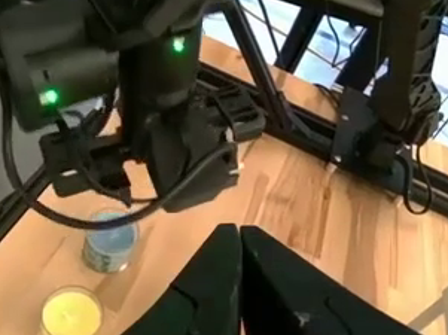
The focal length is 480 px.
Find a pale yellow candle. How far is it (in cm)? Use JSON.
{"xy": [73, 307], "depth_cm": 40.8}
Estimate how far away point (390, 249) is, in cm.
62.0
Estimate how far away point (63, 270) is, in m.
0.469
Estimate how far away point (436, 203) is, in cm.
69.8
